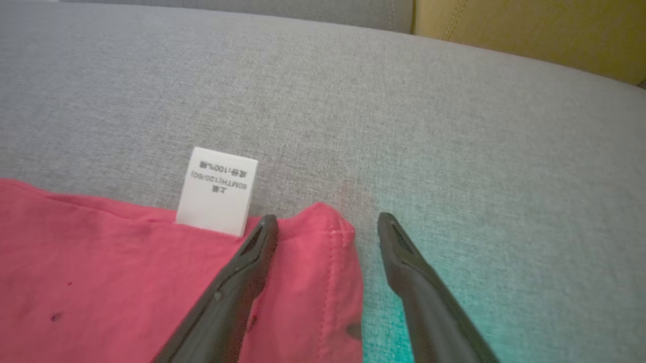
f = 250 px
1. Measure the width of the white care label seen at (220, 174) from the image.
2.7 centimetres
2. distance camera the red cloth seen at (108, 268)
9.4 centimetres
3. What's the distance from my viewpoint to the white care label seen at (220, 174)?
9.8 centimetres
